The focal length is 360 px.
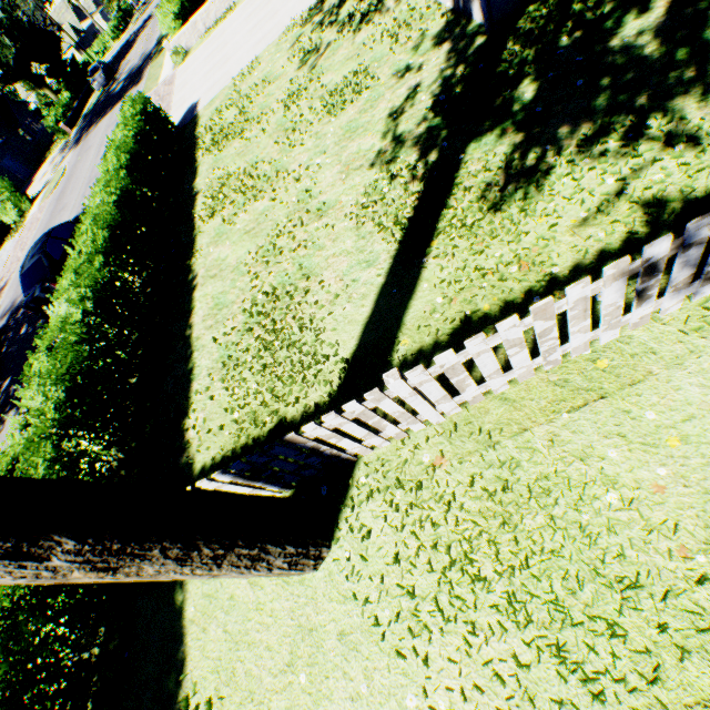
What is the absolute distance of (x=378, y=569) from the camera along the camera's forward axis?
3674 millimetres

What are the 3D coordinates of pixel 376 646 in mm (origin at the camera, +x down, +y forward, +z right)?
(2823, 3441, 210)

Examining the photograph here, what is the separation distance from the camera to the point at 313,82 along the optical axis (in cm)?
1002

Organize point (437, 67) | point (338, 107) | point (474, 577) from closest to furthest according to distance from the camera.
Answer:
point (474, 577) < point (437, 67) < point (338, 107)

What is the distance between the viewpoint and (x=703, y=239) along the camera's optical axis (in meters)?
2.55

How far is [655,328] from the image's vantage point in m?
3.38

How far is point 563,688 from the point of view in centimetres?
270

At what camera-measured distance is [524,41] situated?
608cm

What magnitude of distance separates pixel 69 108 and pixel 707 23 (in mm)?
51533

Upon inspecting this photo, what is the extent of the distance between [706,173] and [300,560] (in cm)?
591

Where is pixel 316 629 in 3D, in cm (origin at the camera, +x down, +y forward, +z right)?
(293, 379, -41)

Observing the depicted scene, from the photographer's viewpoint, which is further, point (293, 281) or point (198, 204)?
point (198, 204)

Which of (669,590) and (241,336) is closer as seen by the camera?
(669,590)

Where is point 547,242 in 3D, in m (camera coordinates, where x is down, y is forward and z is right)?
(-1.37, 4.32, 2.34)

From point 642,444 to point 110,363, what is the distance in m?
8.22

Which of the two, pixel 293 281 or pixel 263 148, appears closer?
pixel 293 281

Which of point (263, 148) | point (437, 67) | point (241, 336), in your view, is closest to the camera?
point (241, 336)

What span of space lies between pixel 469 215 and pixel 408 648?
5199mm

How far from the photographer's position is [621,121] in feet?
14.8

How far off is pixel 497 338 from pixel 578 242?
2.15 m

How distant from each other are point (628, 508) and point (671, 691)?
3.80 ft

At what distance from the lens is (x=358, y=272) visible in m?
5.79

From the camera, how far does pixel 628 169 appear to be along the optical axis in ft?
13.7
